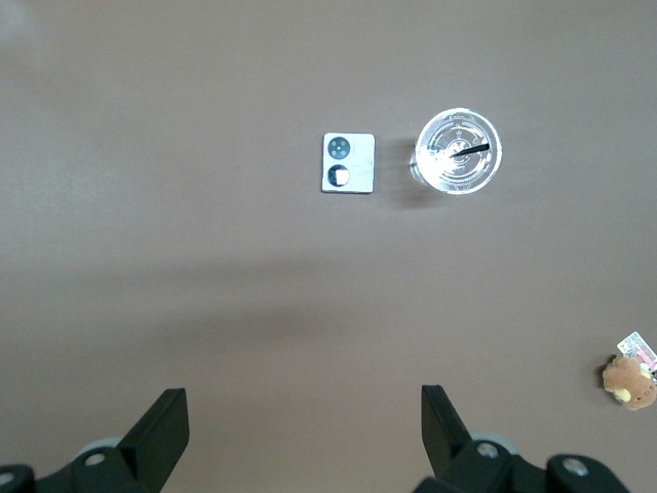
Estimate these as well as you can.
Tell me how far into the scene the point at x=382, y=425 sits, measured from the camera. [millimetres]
Approximately 629 mm.

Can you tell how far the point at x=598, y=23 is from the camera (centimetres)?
Approximately 56.5 cm.

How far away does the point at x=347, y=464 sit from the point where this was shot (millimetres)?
Approximately 637 mm.

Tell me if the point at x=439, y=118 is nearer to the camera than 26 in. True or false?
True.

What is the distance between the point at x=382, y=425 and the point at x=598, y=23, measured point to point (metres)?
Approximately 0.679 m.

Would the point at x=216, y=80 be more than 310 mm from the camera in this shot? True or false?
True.

